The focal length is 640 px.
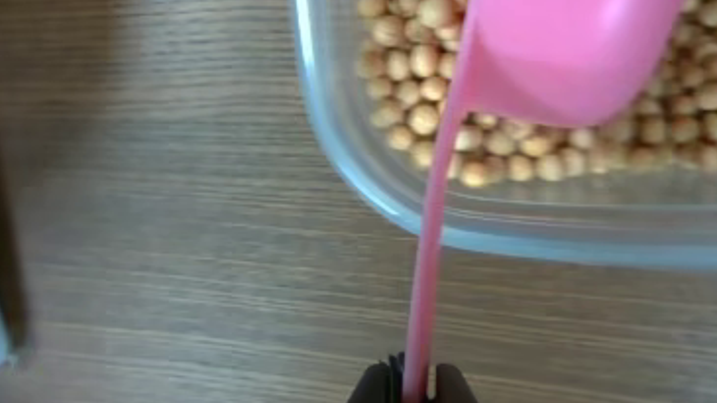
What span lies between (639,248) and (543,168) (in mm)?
28

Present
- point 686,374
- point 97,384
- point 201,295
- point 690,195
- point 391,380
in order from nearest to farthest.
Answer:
point 391,380 → point 690,195 → point 686,374 → point 201,295 → point 97,384

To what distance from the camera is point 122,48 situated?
0.22 m

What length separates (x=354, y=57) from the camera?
136 millimetres

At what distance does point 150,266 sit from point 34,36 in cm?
9.2

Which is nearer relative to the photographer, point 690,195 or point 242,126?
point 690,195

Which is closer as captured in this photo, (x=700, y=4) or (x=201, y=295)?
(x=700, y=4)

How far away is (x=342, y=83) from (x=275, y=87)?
0.273 feet

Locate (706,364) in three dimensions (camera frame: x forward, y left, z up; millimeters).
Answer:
(203, -115, -54)

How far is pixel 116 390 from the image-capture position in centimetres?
27.1

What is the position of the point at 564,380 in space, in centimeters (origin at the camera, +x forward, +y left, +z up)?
(21.8, -7.1, -6.1)

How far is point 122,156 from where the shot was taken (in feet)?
0.78

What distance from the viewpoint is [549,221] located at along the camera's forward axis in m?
0.13

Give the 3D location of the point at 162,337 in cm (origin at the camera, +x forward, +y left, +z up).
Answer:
(25.7, 7.5, -5.2)

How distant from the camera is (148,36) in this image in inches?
8.67

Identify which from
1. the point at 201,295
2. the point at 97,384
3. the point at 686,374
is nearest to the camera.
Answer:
the point at 686,374

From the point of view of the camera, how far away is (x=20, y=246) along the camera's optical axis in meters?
0.26

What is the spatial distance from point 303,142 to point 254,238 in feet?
0.14

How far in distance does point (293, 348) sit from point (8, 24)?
6.10 inches

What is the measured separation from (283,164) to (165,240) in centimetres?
5.7

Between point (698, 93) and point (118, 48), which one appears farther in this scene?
point (118, 48)

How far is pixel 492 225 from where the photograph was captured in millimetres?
134

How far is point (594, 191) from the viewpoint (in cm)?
14.0
